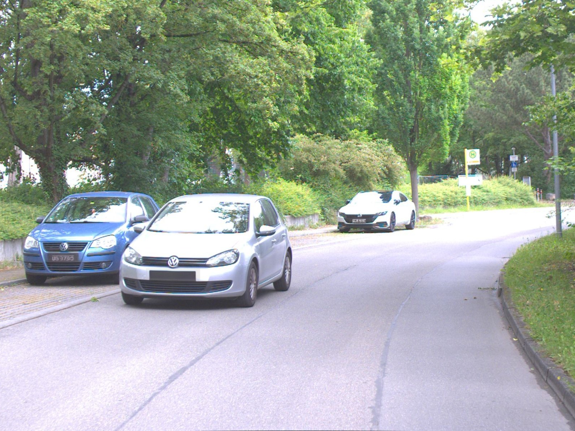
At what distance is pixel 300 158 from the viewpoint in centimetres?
4182

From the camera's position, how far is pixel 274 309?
53.1 ft

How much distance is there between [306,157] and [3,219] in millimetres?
25565

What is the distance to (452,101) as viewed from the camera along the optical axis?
46.6 meters

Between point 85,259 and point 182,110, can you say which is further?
point 182,110

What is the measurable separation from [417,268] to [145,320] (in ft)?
35.1

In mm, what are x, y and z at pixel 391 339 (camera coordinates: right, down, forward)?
(1101, 1304, 13032)

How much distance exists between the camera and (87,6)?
23663 millimetres

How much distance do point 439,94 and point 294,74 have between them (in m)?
19.1

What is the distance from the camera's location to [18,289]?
1861cm

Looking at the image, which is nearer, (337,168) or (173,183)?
(173,183)

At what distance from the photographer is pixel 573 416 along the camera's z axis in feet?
28.5

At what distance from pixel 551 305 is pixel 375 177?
3687 centimetres

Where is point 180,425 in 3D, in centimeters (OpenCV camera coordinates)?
(-70, 138, 815)

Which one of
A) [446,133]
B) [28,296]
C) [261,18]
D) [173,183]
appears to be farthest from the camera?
[446,133]

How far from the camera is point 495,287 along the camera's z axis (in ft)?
63.9

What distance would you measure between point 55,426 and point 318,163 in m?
40.5

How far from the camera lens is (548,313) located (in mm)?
13781

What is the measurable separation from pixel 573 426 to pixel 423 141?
40.1m

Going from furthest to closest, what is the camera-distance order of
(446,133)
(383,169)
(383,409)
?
(383,169), (446,133), (383,409)

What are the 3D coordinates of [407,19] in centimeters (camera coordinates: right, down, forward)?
(457, -742, 4693)

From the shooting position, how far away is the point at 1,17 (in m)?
28.2

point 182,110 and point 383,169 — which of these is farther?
point 383,169
